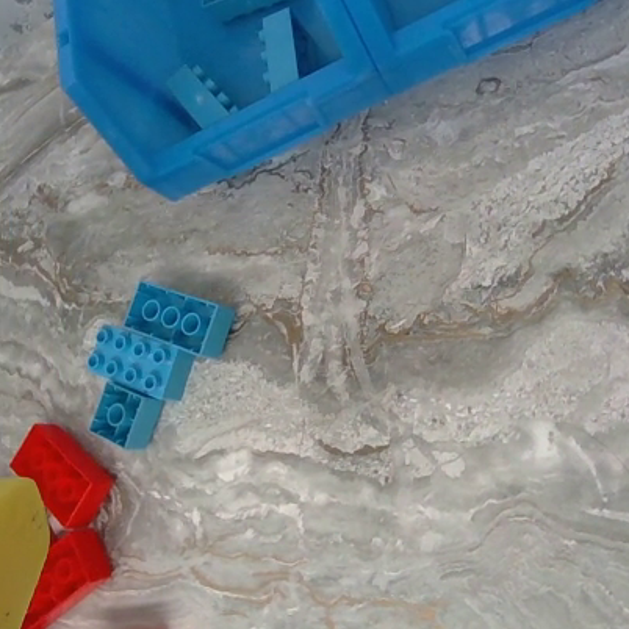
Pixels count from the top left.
> To line the gripper up with the light blue lego at [127, 416] along the image's horizontal axis, should it move left or right?
left
> Can you tell me which way the gripper should slide sideways to line up with the light blue plastic brick at [141, 363]?
left
